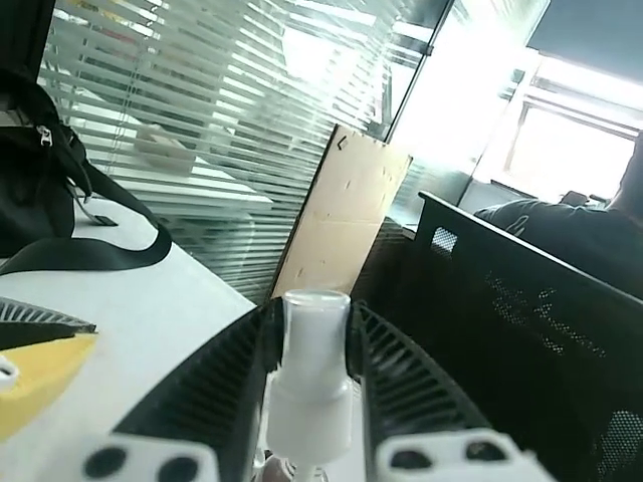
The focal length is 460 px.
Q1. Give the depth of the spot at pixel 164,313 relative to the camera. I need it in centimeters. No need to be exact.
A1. 52

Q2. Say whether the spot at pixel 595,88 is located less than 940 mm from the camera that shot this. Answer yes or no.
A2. No

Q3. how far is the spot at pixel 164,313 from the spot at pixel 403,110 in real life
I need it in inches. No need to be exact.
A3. 47

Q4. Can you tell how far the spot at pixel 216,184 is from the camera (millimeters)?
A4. 1103

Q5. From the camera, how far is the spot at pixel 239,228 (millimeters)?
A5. 1222

